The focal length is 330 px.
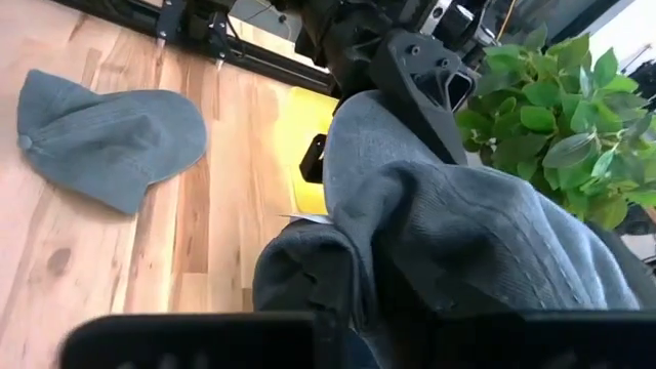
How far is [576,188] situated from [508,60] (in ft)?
0.45

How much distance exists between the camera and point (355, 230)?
0.314 ft

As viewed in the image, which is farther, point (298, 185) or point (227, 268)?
point (298, 185)

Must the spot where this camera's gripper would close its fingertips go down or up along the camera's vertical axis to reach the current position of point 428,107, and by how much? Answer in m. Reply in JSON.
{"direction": "up", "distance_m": 0.059}

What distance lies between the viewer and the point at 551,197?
0.32m

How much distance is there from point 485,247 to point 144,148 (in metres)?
0.45

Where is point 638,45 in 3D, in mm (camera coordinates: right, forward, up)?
(3555, 3898, 1648)

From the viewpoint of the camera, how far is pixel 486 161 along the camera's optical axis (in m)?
0.34

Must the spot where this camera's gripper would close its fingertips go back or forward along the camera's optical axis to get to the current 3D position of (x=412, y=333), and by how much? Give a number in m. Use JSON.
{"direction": "back", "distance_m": 0.041}

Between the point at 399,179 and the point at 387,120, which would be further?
the point at 387,120

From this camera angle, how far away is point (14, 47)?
0.46 metres

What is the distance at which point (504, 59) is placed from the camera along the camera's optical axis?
332 mm

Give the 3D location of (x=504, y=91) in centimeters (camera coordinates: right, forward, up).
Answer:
(16.3, 32.0, 9.1)

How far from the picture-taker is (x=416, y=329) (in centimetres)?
6.6

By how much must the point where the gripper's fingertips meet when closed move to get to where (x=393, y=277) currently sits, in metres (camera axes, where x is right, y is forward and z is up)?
(0.003, -0.030, -0.003)

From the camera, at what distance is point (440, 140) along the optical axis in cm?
16.4

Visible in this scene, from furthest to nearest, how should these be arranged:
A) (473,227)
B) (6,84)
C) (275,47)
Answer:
1. (275,47)
2. (6,84)
3. (473,227)

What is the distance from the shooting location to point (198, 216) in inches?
18.28

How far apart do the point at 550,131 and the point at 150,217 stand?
0.46m

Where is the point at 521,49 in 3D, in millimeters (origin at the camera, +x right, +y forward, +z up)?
(187, 334, 137)

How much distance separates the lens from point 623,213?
0.33m

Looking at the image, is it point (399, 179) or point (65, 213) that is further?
point (65, 213)

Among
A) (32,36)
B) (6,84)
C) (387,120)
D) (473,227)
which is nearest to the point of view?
(473,227)

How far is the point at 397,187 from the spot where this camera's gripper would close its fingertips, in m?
0.02

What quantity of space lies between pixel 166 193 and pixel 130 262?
108 mm

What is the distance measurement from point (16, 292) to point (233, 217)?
0.24m

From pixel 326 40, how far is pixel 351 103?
79mm
